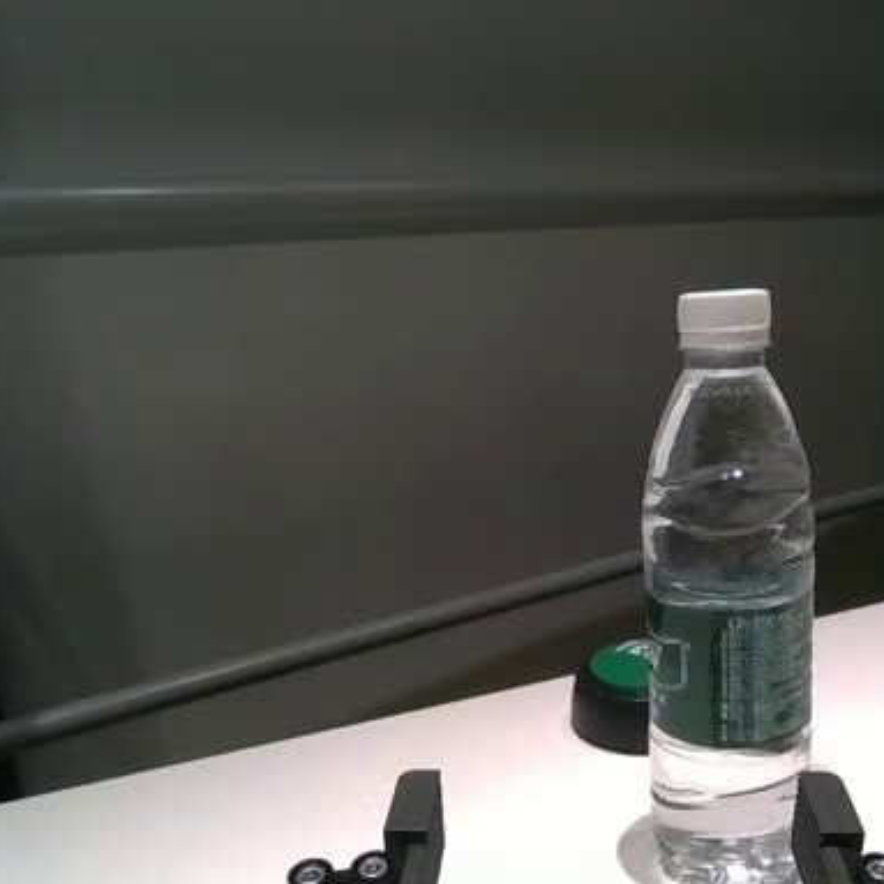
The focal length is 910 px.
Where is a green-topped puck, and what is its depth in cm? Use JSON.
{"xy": [608, 709], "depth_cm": 46.0}
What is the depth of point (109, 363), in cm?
80.6
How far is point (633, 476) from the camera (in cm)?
113.1
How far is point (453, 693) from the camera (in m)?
1.069
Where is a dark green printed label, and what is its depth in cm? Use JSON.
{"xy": [730, 679], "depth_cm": 30.9}
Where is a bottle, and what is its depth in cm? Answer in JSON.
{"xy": [725, 508], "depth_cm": 29.6}
